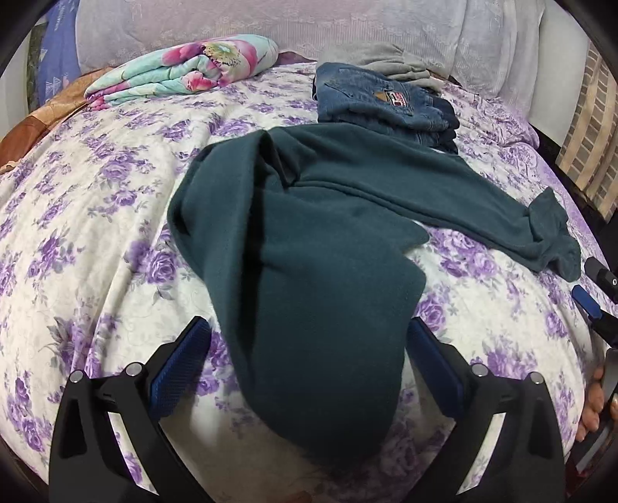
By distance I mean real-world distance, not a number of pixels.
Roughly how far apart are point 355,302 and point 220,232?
6.7cm

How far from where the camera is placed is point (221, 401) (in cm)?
8.2

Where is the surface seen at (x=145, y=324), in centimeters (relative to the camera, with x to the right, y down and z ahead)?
(-8.0, 3.4, 9.4)

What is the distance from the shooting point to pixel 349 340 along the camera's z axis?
90 millimetres

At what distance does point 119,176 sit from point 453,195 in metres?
0.296

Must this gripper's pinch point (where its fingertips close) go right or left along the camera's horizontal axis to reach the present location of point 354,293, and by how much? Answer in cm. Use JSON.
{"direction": "right", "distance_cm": 2.1}

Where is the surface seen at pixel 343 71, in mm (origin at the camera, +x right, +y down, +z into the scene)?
(59, -293, 295)

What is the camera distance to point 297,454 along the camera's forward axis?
0.070 metres

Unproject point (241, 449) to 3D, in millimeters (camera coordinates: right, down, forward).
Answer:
(-26, 78, 69)

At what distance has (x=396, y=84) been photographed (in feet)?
1.021

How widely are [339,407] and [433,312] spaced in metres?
0.074

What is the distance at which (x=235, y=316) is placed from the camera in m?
0.082

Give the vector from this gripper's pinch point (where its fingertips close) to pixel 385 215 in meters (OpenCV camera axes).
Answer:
(0.056, -0.062, 0.029)

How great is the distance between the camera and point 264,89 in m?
0.393

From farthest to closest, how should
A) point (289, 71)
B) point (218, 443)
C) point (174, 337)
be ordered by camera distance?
point (289, 71) > point (174, 337) > point (218, 443)

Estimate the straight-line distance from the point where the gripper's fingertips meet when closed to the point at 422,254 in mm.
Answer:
84

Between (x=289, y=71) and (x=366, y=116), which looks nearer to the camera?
(x=366, y=116)

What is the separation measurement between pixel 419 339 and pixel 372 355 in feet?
0.078

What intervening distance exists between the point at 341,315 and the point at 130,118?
0.409m

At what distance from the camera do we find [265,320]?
98 mm

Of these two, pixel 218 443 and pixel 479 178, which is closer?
pixel 218 443

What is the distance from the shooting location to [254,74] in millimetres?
473

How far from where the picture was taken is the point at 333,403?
0.077 m

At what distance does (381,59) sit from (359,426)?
564 millimetres

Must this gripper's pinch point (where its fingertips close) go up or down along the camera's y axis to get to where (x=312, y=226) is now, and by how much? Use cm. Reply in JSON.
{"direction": "up", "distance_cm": 4.9}

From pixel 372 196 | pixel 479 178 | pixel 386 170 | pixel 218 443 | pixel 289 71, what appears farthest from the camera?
pixel 289 71

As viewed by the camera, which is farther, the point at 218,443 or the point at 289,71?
the point at 289,71
